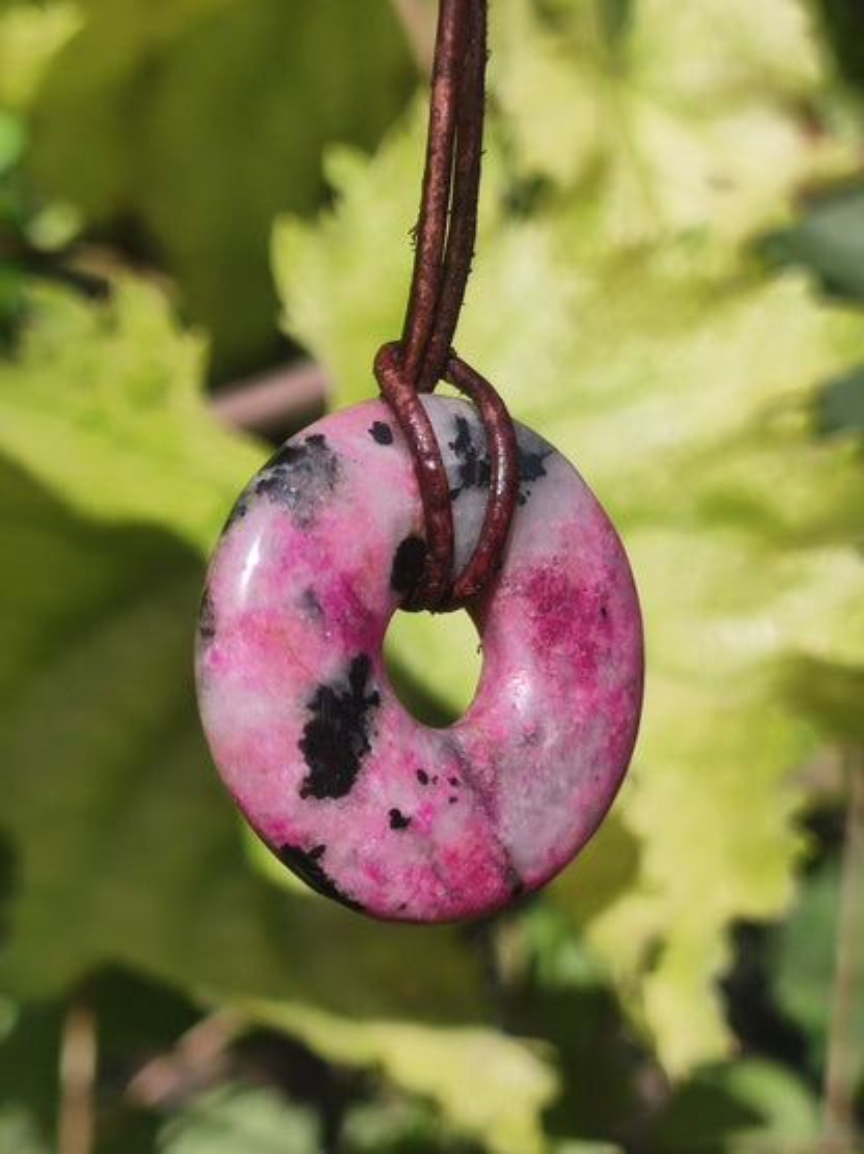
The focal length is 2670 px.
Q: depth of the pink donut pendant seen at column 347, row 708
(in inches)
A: I'd say 7.7 in.
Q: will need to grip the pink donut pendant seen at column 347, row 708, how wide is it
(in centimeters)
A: About 3.9 cm.
